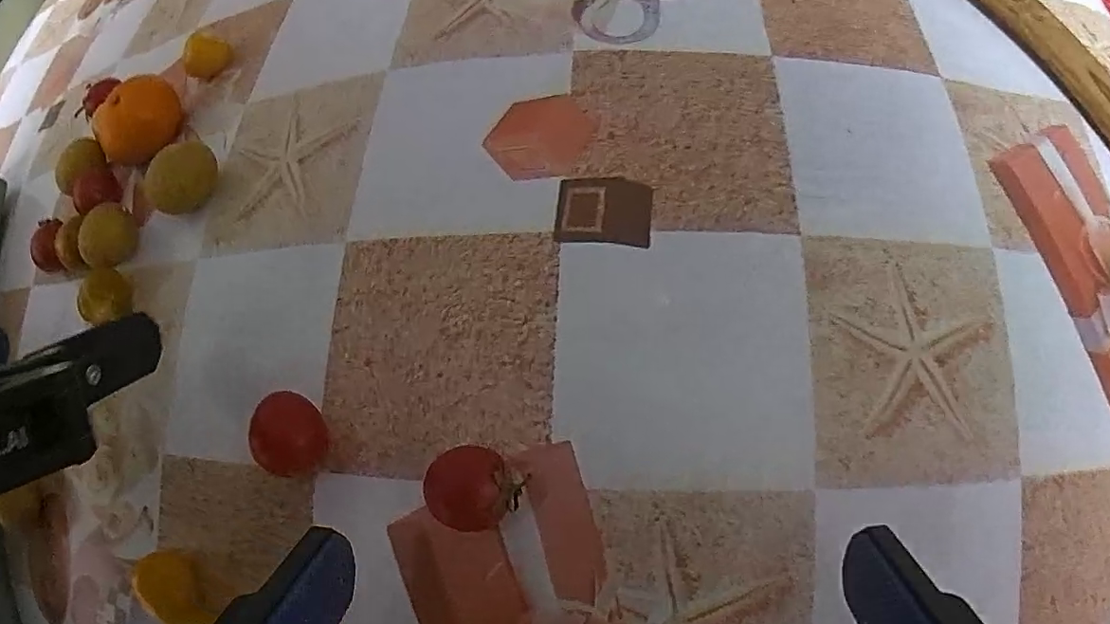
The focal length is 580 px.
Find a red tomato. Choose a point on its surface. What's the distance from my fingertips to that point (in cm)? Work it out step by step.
Where the fingertips would meet: pixel (600, 527), depth ≈ 12.9 cm
Red tomato: pixel (466, 486), depth ≈ 12.2 cm
Ahead = object depth - fingertip depth = 12.2 - 12.9 = -0.7 cm
Right of the fingertips ≈ -2.9 cm
Down from the fingertips ≈ -1.1 cm
Total distance = √(ahead² + right² + down²) = √((-0.7)² + (-2.9)² + (-1.1)²) = 3.2 cm
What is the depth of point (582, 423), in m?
0.138
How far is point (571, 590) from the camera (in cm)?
12.9
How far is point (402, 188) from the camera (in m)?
0.159
